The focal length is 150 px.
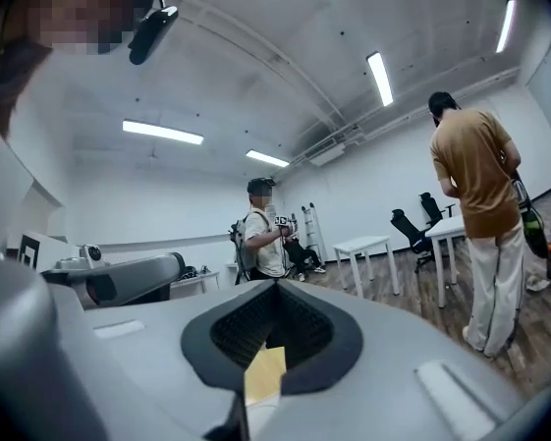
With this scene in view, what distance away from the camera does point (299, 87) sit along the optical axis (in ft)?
5.725

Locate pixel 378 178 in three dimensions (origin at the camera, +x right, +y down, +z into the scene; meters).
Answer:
(2.192, -0.862, 2.667)

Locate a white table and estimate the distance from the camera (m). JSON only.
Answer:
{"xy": [364, 245], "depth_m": 1.472}

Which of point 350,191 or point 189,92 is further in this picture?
point 350,191

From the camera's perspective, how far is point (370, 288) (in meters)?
1.745

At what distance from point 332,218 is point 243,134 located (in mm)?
2803

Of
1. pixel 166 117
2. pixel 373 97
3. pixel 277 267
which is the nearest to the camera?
pixel 277 267

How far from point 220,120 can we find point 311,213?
3000mm

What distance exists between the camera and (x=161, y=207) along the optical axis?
239.4 cm

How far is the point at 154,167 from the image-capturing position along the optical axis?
7.686 ft

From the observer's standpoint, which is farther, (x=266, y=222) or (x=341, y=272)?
(x=341, y=272)

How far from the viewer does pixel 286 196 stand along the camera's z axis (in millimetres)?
4509

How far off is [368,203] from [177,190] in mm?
4039

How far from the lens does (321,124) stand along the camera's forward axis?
9.125ft

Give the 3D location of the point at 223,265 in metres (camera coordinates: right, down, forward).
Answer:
(-1.143, 1.007, 3.133)

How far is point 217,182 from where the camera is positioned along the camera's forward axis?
3.294 metres

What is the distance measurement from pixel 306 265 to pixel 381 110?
3.791 m

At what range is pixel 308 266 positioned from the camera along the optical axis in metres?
3.364
